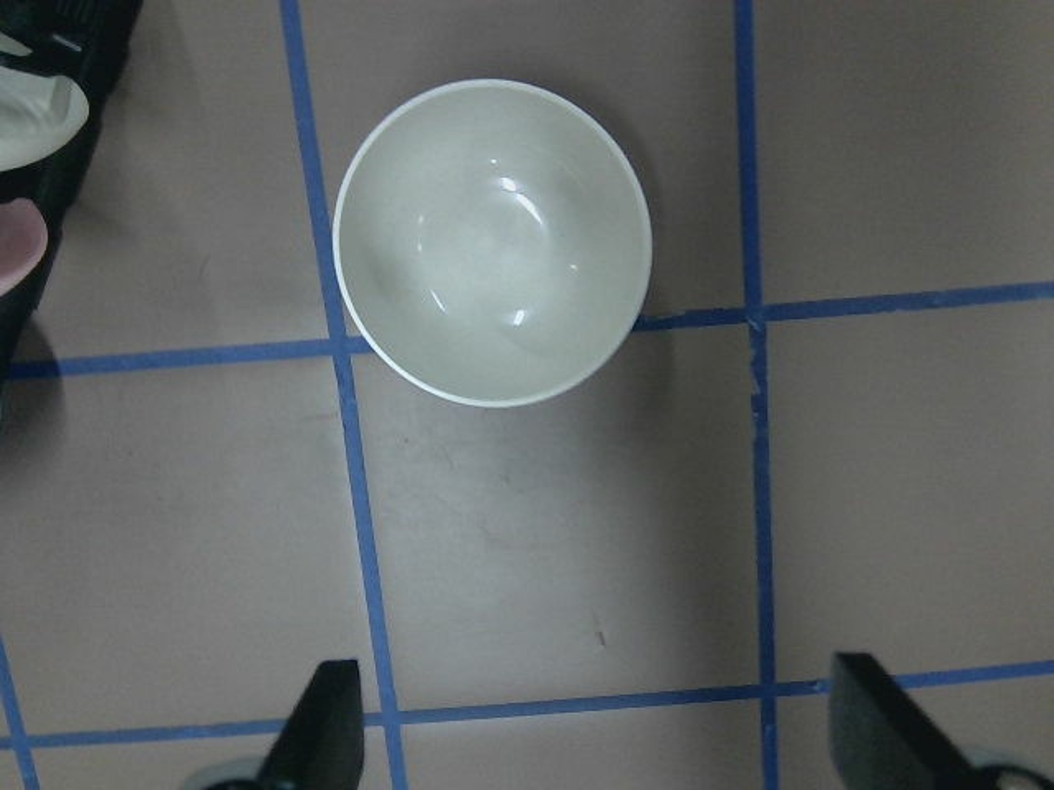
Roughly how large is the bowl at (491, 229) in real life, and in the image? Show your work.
Physical span ~ 15.4 cm
Edges: (492, 79), (492, 405)
Apparent span = 405 - 79 = 326 px
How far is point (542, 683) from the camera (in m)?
0.486
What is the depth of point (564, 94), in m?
0.415
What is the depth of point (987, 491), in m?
0.460
